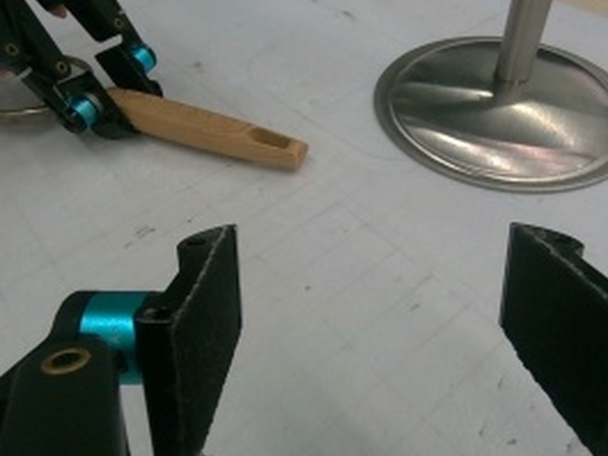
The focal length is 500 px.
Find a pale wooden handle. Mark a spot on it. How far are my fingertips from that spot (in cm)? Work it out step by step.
Where the fingertips would meet: pixel (359, 271), depth: about 11.2 cm
Pale wooden handle: pixel (200, 129), depth: about 25.1 cm
Ahead = object depth - fingertip depth = 25.1 - 11.2 = 13.9 cm
Right of the fingertips: about -6.9 cm
Down from the fingertips: about -6.3 cm
Straight-line distance = sqrt(ahead^2 + right^2 + down^2) = sqrt(13.9^2 + (-6.9)^2 + (-6.3)^2) = 16.7 cm
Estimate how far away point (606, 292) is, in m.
0.075
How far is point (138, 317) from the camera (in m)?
0.073
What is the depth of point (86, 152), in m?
0.270
